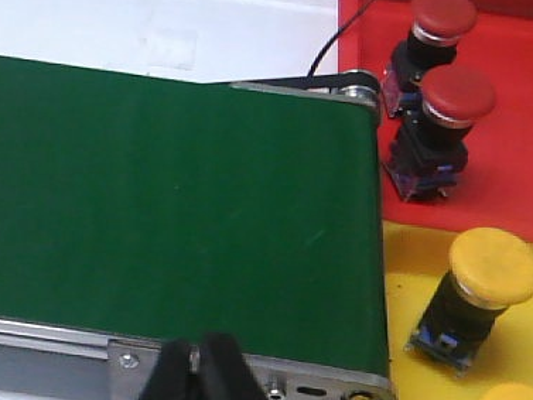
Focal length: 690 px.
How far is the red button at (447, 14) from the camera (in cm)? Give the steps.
True span ≈ 3.6 cm
Endpoints: (410, 2), (473, 23)
Apparent span = √((473 - 410)² + (23 - 2)²) = 66 px
Distance from the camera = focal length × true span / apparent span = 690 × 3.6 / 66 = 37.6 cm
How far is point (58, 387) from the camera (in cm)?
32.8
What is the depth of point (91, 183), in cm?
31.6
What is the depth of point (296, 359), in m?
0.27
